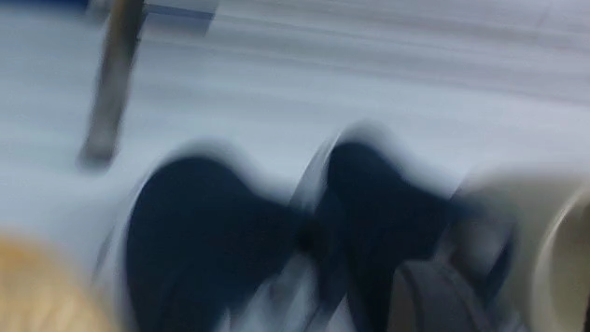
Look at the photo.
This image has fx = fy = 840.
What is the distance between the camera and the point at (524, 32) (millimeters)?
724 mm
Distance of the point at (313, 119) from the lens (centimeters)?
59.5 cm
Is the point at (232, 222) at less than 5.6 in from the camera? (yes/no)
no
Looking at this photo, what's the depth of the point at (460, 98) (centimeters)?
69.1 cm
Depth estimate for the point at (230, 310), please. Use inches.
12.1 in
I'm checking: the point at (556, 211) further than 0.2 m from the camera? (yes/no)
yes
